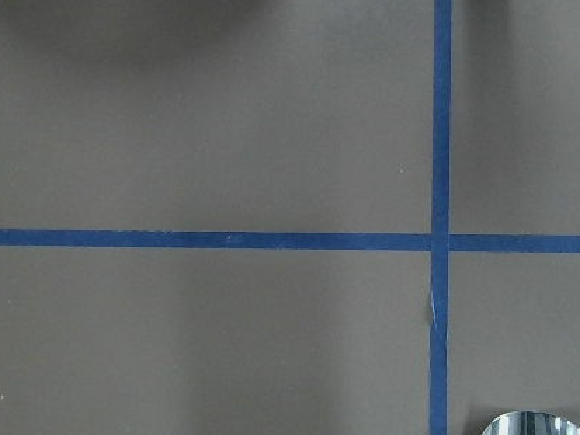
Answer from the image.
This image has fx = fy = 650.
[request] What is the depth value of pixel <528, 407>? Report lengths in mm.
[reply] 356 millimetres from the camera.
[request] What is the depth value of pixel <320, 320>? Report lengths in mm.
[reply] 377 millimetres from the camera.
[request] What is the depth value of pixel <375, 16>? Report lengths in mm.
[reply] 380 millimetres from the camera.
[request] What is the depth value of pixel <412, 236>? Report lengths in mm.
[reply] 371 millimetres from the camera.
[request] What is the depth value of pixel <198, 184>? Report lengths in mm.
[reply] 392 millimetres from the camera.
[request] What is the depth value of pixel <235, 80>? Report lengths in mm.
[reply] 391 millimetres from the camera.
